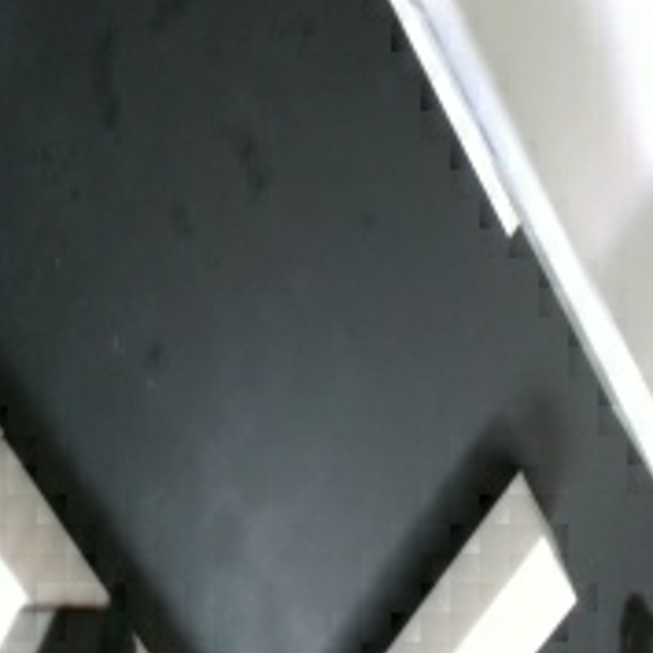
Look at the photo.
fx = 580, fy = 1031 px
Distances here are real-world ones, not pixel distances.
1. How far is the spot at (42, 378) to the spot at (256, 153)?
10.2 centimeters.
2. Depth of the spot at (256, 153) from the viewer?
21.9 centimeters.
3. Find the depth of the spot at (175, 341).
23.3 centimeters.
4. Distance from the spot at (186, 16) to the spot at (319, 289)?
7.4 centimeters.
5. What's the z-distance of the spot at (186, 16) from the camera?
21.1 centimeters.
6. I want to know how far the spot at (415, 455) is from the camera.
23.9 centimeters.
7. Please report the distance between the lens and the spot at (5, 595).
22.1 centimeters.
